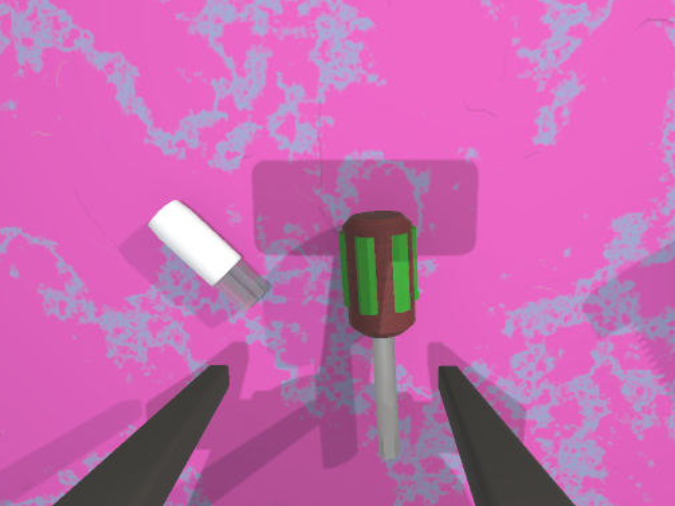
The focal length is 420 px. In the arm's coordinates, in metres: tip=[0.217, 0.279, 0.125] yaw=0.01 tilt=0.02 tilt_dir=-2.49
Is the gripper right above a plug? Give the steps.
Plug: pixel (208, 254)
Where the gripper would land: (339, 335)
Gap right in the picture ≈ -0.045 m
Gap up in the picture ≈ 0.036 m
Picture right, in the arm's axes = (cos(yaw), sin(yaw)) = (cos(0.01), sin(0.01)) = (1.000, 0.010)
Picture up, in the arm's axes = (-sin(yaw), cos(yaw)) = (-0.010, 1.000)
Move = gap right * picture right + gap up * picture up = -0.045 * (1.000, 0.010) + 0.036 * (-0.010, 1.000) = (-0.045, 0.036) m
Target = tip + move = (0.217, 0.279) + (-0.045, 0.036) = (0.172, 0.315) m
Distance to move = sqrt((-0.045)^2 + 0.036^2) = 0.058 m
Lined up (within 0.02 m)? 0.058 >= 0.02, so no
